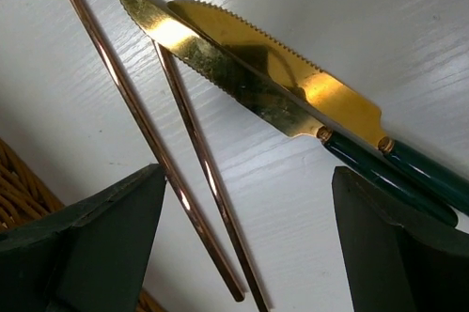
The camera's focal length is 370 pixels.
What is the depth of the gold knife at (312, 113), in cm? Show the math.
Actual span ≈ 3.0 cm
Edge pixels: (300, 133), (335, 79)
Span in pixels = √((335 − 300)² + (133 − 79)²) = 64 px
Depth = focal length × actual span ÷ span in pixels = 370 × 3.0 ÷ 64 = 17.3 cm
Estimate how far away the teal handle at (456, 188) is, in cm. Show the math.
Actual span ≈ 1.4 cm
Edge pixels: (447, 203), (463, 178)
Span in pixels = √((463 − 447)² + (203 − 178)²) = 30 px
Depth = focal length × actual span ÷ span in pixels = 370 × 1.4 ÷ 30 = 17.3 cm
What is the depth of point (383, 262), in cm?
8.8
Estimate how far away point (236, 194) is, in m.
0.203
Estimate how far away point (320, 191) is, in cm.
19.4
